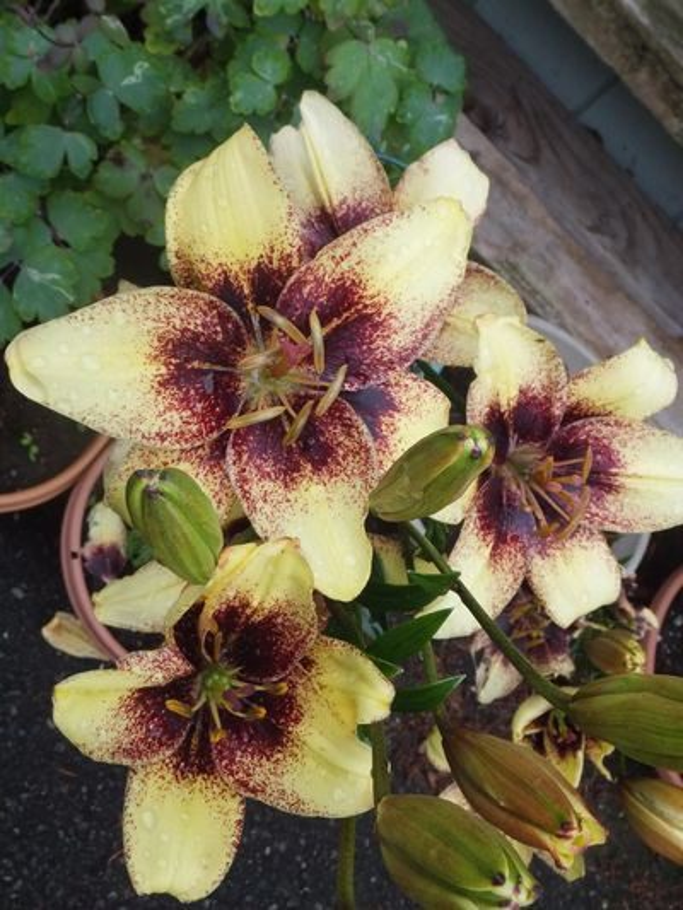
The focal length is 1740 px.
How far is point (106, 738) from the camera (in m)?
0.626
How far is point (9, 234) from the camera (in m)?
0.932
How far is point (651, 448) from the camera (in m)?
0.701
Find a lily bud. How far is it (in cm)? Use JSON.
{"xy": [449, 856], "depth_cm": 59.1}
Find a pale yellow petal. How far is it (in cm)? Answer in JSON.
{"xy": [137, 366], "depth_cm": 61.0}
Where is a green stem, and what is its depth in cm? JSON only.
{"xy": [492, 627], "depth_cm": 64.1}
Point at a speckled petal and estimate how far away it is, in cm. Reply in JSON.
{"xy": [311, 492], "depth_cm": 62.8}
